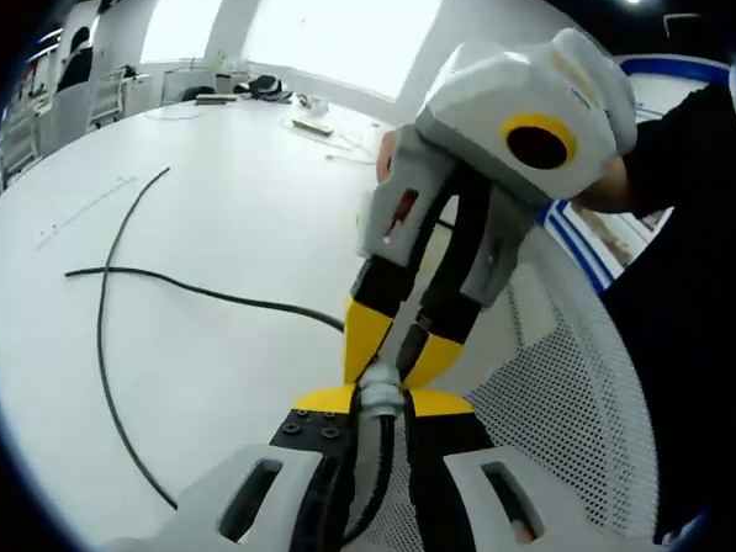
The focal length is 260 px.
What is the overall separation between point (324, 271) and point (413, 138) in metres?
0.293

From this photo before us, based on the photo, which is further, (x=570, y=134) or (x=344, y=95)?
(x=344, y=95)

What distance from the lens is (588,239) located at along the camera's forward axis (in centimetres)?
119.3

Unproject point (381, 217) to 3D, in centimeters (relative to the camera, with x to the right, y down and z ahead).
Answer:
(0.6, -2.5, 11.1)

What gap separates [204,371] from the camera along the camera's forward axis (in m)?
0.215

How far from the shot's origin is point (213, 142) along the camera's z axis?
56.9 cm

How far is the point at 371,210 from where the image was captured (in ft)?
0.361

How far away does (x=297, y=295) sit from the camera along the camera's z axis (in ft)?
1.092

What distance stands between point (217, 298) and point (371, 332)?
0.814 feet

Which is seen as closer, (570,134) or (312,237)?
(570,134)

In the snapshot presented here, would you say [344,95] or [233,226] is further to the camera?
[344,95]

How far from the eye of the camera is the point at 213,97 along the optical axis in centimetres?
87.8

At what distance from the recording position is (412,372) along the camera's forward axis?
120 millimetres

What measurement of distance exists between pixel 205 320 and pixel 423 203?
0.268 metres

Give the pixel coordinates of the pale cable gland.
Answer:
[379,392]

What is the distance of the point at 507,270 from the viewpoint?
11.8 centimetres

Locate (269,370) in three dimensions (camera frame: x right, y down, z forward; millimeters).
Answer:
(-104, 99, 247)

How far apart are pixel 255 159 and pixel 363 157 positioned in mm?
393
